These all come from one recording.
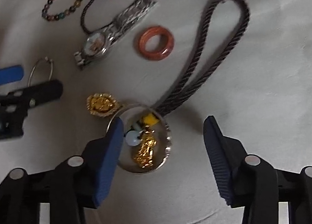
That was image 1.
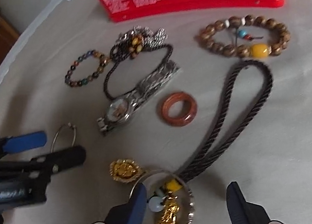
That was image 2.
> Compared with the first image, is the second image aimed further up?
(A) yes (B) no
A
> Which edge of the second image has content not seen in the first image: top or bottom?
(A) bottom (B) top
B
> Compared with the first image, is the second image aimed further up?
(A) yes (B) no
A
